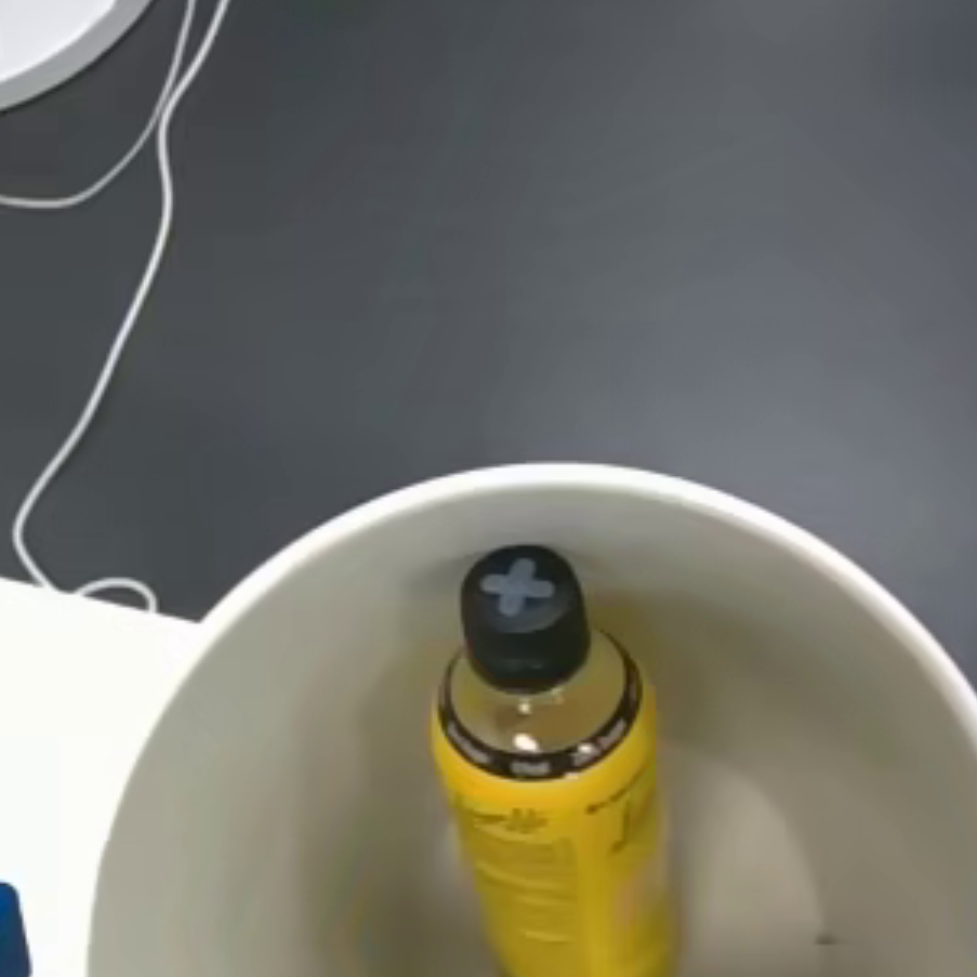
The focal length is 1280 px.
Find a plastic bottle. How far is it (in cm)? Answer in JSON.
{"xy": [556, 829], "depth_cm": 33.5}
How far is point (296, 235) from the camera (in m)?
1.420
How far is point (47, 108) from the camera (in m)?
1.538
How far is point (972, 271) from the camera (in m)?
1.279
